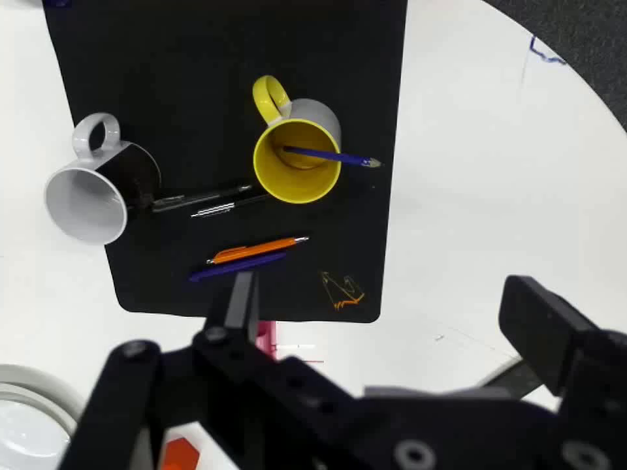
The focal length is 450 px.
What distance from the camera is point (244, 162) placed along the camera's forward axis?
51.8 centimetres

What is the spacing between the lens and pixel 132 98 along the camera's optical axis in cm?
49.1

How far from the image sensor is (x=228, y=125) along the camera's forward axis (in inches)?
19.63

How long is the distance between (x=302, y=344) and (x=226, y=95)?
1.167 feet

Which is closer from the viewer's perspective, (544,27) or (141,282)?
(141,282)

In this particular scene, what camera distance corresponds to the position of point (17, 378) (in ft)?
2.37

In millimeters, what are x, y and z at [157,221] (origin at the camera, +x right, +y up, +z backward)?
(-200, 17, -560)

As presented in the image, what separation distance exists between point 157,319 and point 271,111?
383 mm

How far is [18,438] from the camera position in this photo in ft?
2.56

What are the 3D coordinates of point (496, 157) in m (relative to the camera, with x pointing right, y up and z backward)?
(0.199, 0.085, -0.501)

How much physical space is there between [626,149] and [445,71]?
211 millimetres

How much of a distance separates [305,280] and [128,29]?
0.35 metres

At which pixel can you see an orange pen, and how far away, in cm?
(258, 250), 56.0 cm

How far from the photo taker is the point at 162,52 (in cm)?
46.7

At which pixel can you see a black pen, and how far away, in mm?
(198,198), 536 mm

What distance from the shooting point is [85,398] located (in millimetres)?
732

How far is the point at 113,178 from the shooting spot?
0.44m

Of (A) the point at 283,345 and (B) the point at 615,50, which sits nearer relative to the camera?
(A) the point at 283,345

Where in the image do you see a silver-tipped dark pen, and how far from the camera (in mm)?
(225,209), 542 mm

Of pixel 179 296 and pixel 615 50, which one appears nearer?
pixel 179 296

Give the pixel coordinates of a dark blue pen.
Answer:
(238, 267)
